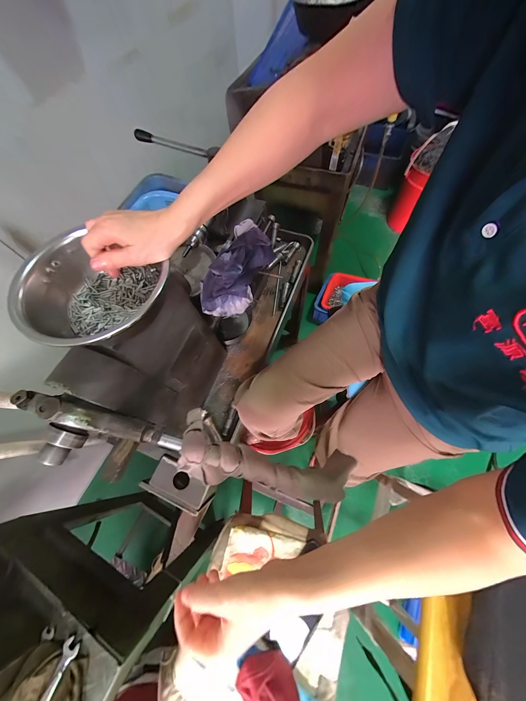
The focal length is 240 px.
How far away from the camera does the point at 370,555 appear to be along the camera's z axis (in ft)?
0.742

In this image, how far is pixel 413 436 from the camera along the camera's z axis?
41.9cm

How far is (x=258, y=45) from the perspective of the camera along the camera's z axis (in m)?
0.987

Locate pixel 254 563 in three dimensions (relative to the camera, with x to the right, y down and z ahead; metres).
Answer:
(-0.015, 0.388, 0.428)

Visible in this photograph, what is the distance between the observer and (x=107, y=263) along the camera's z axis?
271mm

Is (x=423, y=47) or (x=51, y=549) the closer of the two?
(x=423, y=47)

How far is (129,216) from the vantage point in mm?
255

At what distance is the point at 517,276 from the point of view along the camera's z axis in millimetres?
173

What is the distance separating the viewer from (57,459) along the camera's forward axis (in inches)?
11.85

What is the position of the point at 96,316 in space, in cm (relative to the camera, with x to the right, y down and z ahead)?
(-22.3, -4.6, 31.5)

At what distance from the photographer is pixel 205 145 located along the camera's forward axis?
1.230m

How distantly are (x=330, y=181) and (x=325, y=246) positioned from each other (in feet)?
0.830

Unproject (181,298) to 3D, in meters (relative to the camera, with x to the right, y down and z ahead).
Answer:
(-0.134, -0.086, 0.386)

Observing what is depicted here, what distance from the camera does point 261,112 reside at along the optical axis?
9.90 inches

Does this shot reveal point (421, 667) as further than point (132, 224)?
Yes

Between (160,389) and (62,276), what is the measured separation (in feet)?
0.682

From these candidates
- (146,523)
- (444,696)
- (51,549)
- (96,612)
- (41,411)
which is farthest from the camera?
(146,523)

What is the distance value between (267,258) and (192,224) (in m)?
0.196

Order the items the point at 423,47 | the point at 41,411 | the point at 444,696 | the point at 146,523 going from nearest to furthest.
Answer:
1. the point at 423,47
2. the point at 41,411
3. the point at 444,696
4. the point at 146,523

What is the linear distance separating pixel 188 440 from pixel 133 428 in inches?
2.87

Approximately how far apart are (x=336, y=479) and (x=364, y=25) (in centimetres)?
45.5

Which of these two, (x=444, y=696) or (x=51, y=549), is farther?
(x=51, y=549)

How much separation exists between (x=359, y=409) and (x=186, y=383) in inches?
14.36
